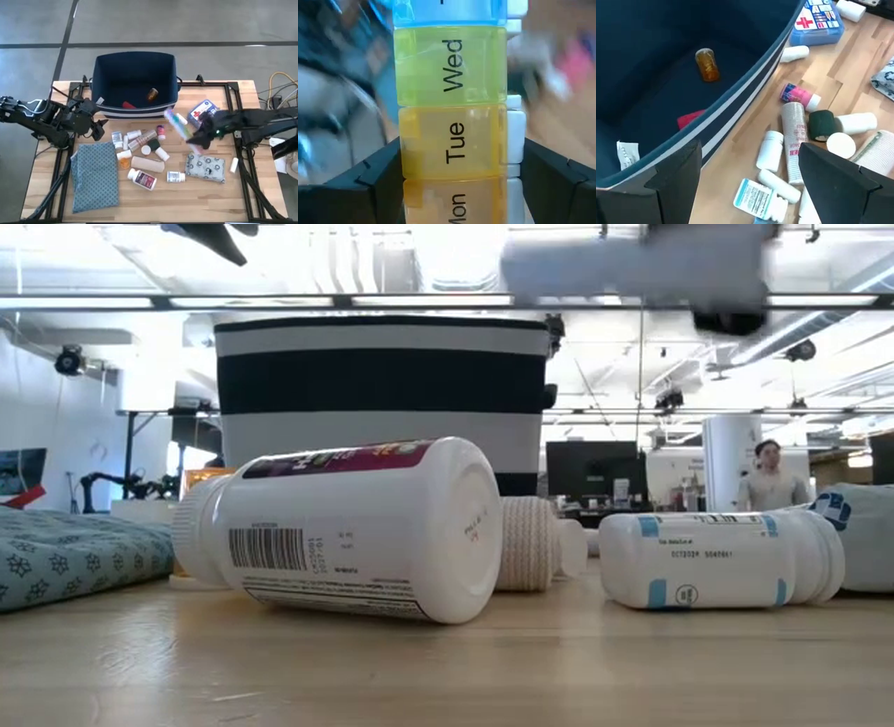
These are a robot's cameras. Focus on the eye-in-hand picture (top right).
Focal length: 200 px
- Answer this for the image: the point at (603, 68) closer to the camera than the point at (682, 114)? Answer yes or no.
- Yes.
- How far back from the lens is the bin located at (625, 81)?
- 0.390 meters.
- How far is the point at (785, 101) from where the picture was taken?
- 0.459 meters.
